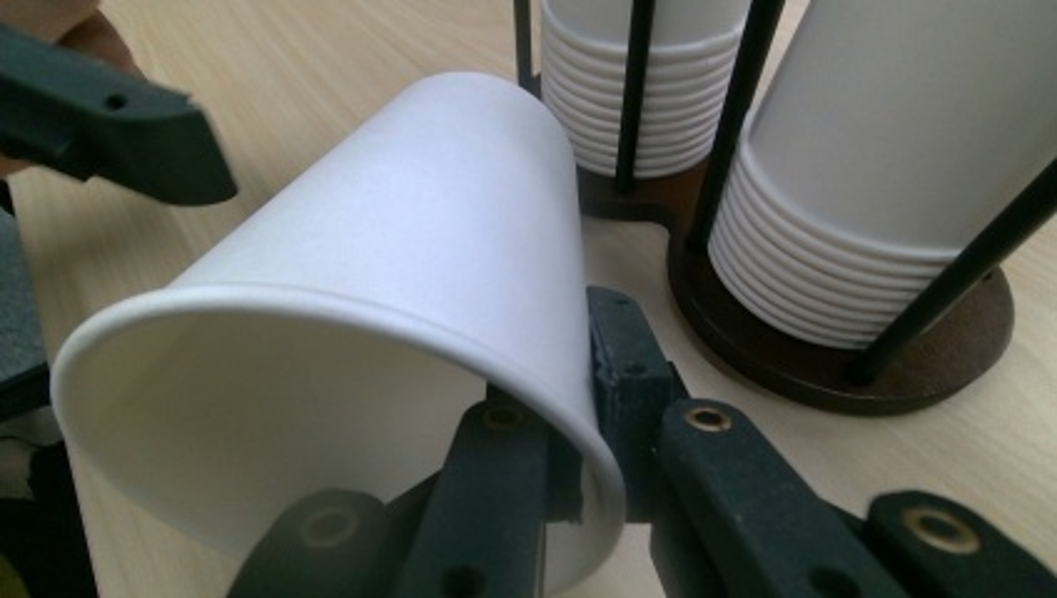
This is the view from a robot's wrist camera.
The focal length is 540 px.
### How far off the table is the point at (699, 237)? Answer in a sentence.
The point at (699, 237) is 0.7in above the table.

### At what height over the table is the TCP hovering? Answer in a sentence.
To bring its tips level with the table, the hand must descend 2.4in.

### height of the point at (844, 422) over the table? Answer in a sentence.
Relative to the table, the height of the point at (844, 422) is 0.0in.

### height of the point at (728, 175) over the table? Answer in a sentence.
The point at (728, 175) is 1.8in above the table.

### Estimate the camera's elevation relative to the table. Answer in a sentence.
The camera is 6.2in above the table.

